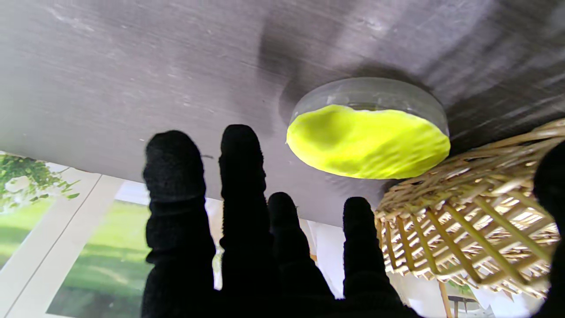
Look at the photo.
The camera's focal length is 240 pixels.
Q1. Depth order question: does the spot at pixel (395, 28) come after the spot at pixel (359, 168) going away from the camera?
A1. no

Q2. Quick one: depth of the spot at pixel (495, 30)? Give it in cm.
A2. 8.2

Q3. Based on this photo, what's the distance between the spot at pixel (495, 30) and the spot at pixel (395, 28)? Give it in cm.
A3. 3.3

Q4. Estimate depth: the spot at pixel (41, 143). Give it in cm.
A4. 32.2

Q5. Depth estimate for the spot at pixel (402, 64), please. Give it in cm.
A5. 10.3

Q6. Is the spot at pixel (392, 31) in front of the spot at pixel (316, 146), as seen from the camera?
A6. yes

Q7. Checking: how far is the spot at pixel (41, 143) from the spot at pixel (316, 146)? Give it in cm.
A7. 39.5

